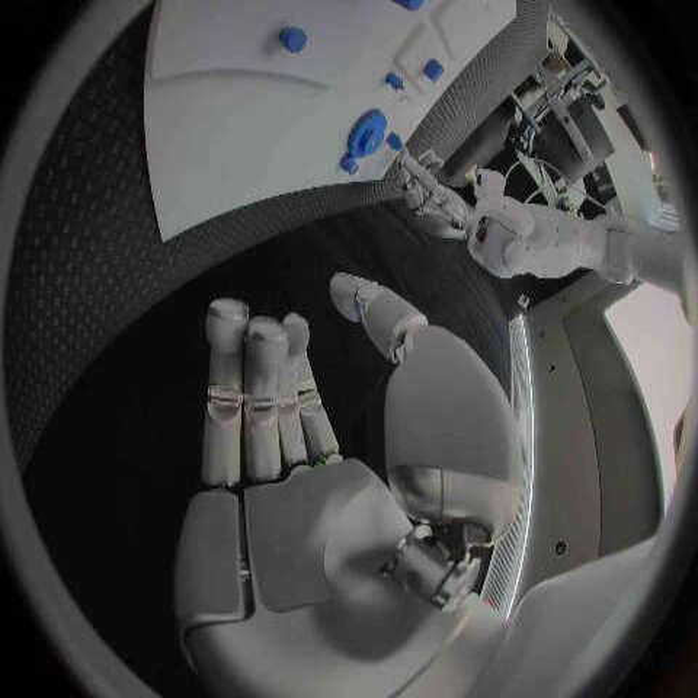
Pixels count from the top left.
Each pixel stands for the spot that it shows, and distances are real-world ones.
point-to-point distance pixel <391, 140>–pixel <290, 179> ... 18.0 cm
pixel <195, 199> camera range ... 11.9 cm
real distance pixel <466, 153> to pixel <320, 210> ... 155.6 cm
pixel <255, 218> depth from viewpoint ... 20.3 cm
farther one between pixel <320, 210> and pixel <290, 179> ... pixel <320, 210>
